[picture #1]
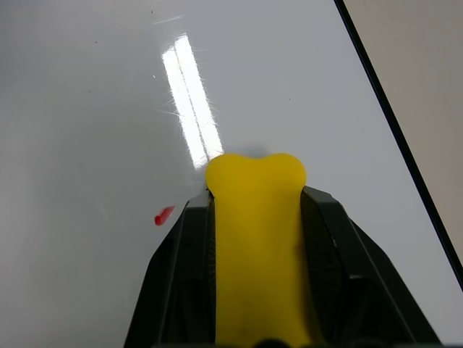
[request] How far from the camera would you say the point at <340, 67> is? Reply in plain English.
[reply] 0.123 meters from the camera.
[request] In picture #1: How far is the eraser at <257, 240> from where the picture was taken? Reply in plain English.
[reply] 0.085 meters or so.
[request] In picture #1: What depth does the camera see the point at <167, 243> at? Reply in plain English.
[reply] About 0.070 meters.
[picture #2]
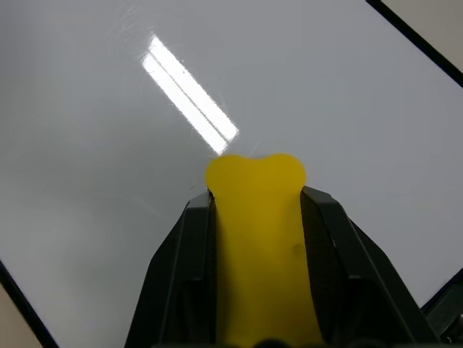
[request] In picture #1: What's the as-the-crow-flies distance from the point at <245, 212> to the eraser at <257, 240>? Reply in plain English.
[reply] roughly 0.009 meters
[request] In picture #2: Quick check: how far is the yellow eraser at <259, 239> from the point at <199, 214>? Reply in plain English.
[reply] The distance is about 0.021 meters.
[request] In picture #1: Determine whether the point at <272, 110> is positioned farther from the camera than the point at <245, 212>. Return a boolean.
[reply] True
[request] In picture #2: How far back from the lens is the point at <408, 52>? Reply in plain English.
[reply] Roughly 0.120 meters from the viewpoint.
